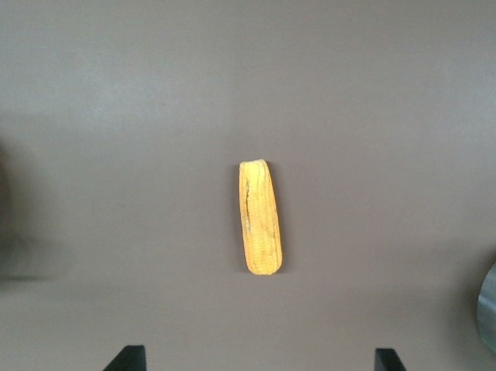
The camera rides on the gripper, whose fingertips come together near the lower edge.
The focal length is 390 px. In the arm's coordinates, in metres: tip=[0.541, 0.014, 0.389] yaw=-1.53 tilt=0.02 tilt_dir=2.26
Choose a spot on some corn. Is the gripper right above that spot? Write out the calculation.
Corn: at (259, 215)
Where the gripper would land: (284, 222)
Error right in the picture: about -0.031 m
Error up in the picture: about 0.016 m
Picture right, in the arm's axes = (cos(yaw), sin(yaw)) = (cos(-1.53), sin(-1.53)) = (0.041, -0.999)
Picture up, in the arm's axes = (-sin(yaw), cos(yaw)) = (0.999, 0.041)
Move = error right * picture right + error up * picture up = -0.031 * (0.041, -0.999) + 0.016 * (0.999, 0.041) = (0.015, 0.032) m
New position = tip + move = (0.541, 0.014) + (0.015, 0.032) = (0.556, 0.046) m
Length of the move = sqrt(0.015^2 + 0.032^2) = 0.035 m
Lined up (within 0.02 m)? 0.035 >= 0.02, so no
